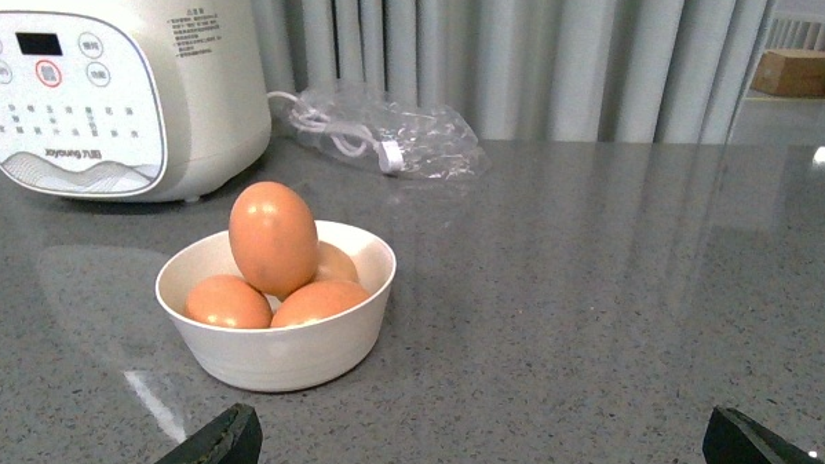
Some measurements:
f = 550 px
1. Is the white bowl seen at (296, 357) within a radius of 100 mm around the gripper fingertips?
no
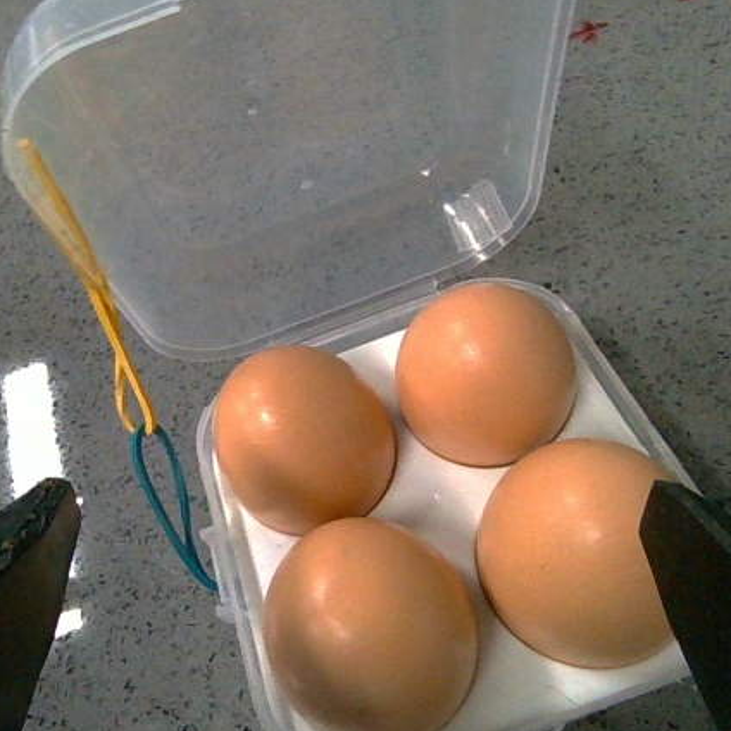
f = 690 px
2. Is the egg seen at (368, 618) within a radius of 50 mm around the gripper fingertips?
yes
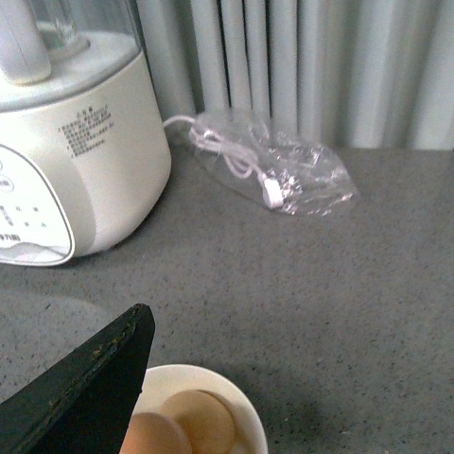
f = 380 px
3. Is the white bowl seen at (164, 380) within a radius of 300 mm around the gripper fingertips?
yes
